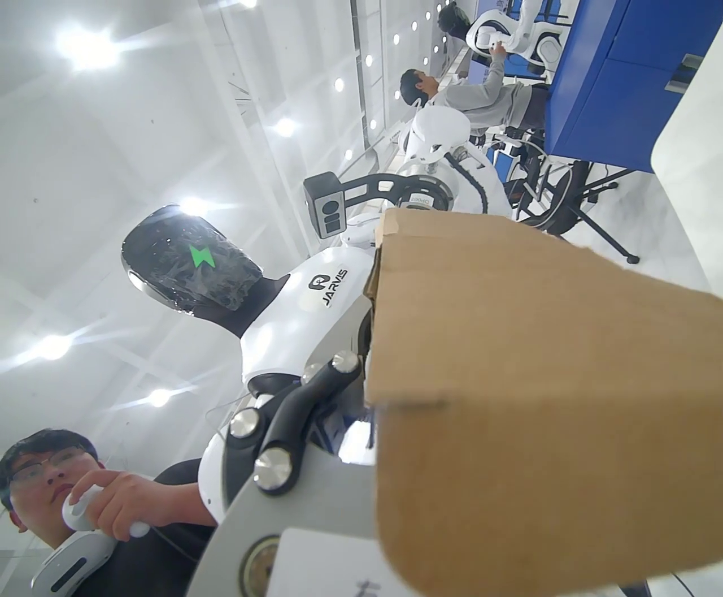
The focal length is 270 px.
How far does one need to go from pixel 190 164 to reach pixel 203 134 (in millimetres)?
412

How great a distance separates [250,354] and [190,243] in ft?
0.730

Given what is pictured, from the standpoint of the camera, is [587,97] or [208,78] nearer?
[587,97]

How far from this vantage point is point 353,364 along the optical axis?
8.1cm

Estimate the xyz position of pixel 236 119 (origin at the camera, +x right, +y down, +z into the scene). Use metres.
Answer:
(-1.750, -2.169, 3.442)

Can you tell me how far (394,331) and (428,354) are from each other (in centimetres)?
1.0

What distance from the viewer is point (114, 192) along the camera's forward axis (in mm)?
2686

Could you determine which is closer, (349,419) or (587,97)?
(349,419)

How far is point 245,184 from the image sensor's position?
153.34 inches

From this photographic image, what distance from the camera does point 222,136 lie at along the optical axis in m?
3.415

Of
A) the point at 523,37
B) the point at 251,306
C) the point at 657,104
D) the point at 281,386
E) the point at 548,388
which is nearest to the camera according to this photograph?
the point at 548,388

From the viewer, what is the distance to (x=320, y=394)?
7.6 cm

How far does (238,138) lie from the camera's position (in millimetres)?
3544

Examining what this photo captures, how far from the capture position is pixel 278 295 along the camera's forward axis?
462 millimetres

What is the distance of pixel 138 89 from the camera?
2.516 metres

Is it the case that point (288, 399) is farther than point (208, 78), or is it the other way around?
point (208, 78)

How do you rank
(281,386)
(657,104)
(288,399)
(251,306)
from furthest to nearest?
(657,104) > (251,306) > (281,386) > (288,399)

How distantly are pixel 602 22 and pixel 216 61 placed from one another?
12.779ft

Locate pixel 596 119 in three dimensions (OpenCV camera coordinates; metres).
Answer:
(0.695, -0.505, 0.791)

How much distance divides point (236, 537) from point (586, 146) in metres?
1.210

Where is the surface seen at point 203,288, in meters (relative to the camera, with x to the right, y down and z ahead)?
(-0.287, 0.008, 0.455)

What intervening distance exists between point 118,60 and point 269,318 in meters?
3.650

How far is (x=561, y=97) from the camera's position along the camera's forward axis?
0.938m
